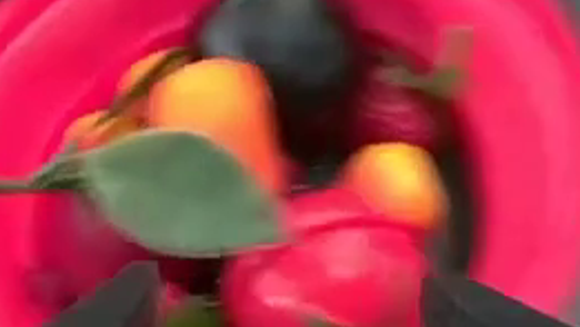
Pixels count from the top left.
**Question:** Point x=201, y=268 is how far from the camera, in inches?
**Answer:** roughly 7.3 inches

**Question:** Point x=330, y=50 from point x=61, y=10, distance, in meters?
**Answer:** roughly 0.086 meters

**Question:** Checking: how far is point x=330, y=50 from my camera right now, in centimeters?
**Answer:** roughly 21.3 centimeters

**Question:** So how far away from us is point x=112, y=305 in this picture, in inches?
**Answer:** roughly 3.5 inches

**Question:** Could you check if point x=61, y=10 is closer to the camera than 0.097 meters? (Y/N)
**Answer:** N

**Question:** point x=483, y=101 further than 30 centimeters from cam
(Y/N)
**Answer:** N

